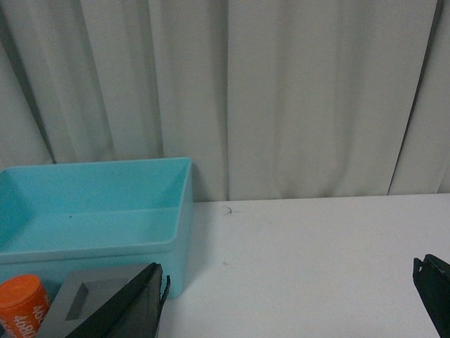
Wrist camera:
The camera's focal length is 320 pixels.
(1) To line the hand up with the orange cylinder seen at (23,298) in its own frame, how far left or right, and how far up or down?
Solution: You'd move 24.2 cm left and 18.2 cm down.
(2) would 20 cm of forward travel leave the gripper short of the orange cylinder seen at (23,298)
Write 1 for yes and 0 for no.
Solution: 0
